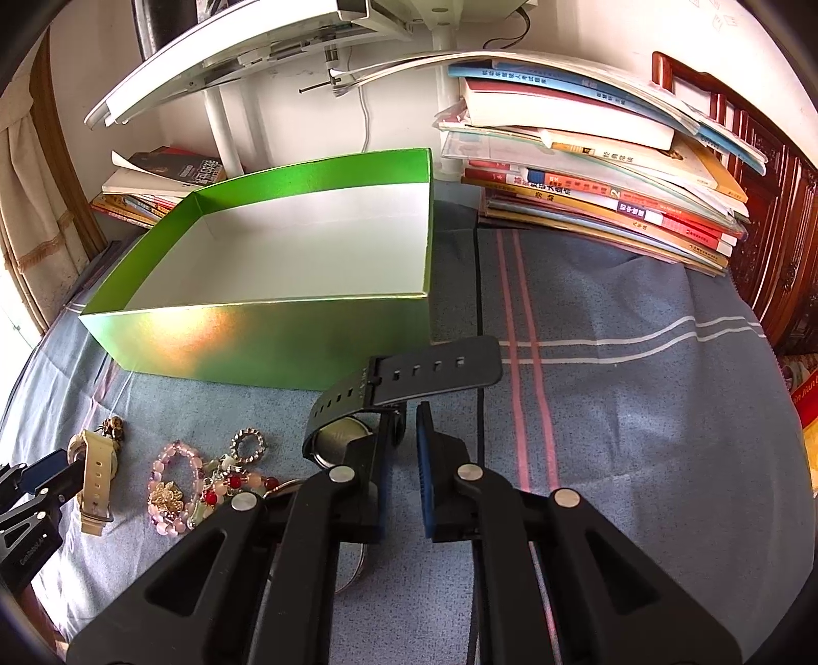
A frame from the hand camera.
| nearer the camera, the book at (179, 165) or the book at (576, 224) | the book at (576, 224) |
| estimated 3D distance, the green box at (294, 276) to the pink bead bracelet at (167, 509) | 20.5 cm |
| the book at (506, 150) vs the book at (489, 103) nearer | the book at (489, 103) |
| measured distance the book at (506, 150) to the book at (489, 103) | 5.0 cm |
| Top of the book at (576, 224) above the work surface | 2.3 cm |
